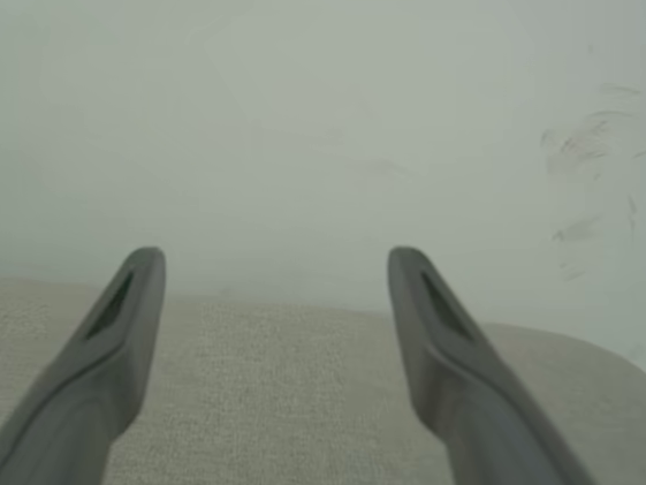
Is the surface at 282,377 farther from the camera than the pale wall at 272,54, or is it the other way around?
The pale wall at 272,54
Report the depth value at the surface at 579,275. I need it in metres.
Approx. 0.627 m
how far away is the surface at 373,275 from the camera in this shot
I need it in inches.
Approx. 23.8 in
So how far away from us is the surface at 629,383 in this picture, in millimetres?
Approx. 426 mm
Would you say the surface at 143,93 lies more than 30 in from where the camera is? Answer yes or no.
No
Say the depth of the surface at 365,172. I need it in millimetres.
Approx. 560 mm
